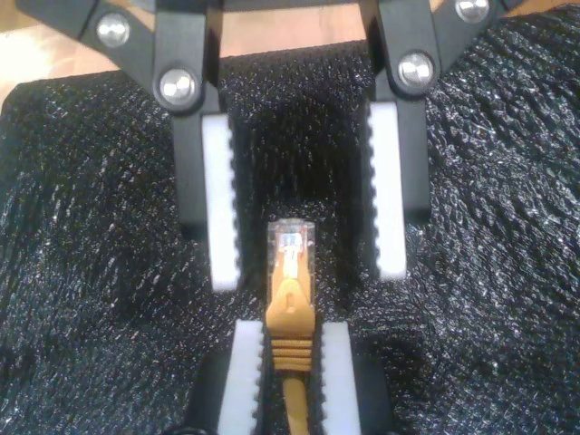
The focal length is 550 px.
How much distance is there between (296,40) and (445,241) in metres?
0.30

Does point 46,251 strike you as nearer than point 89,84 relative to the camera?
Yes

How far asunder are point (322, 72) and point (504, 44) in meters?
0.14

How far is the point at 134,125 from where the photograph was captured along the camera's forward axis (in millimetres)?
425

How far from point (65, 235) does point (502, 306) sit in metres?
0.30

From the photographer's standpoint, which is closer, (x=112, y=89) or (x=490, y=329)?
(x=490, y=329)

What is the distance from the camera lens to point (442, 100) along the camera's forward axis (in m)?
0.40

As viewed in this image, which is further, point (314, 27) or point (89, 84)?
point (314, 27)

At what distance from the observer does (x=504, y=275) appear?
0.35 metres

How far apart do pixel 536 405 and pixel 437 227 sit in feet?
0.40

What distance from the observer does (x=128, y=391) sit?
19.9cm

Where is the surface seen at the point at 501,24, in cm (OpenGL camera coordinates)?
(15.7, 14.7, -42.6)

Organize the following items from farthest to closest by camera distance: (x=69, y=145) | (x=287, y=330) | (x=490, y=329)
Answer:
(x=69, y=145)
(x=490, y=329)
(x=287, y=330)

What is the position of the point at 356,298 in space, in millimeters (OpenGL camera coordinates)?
(39, -54, -359)

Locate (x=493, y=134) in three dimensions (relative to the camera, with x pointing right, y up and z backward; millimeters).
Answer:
(138, 57, -389)

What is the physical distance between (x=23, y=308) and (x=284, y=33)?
1.203ft

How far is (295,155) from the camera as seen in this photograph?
399 mm

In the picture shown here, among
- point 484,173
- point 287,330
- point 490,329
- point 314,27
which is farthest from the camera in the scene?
point 314,27

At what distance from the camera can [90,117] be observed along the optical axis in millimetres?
433

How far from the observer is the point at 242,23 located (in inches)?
23.37

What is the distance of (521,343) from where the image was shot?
33.8 cm

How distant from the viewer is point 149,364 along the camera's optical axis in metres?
0.21

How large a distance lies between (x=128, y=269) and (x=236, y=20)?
33.1cm
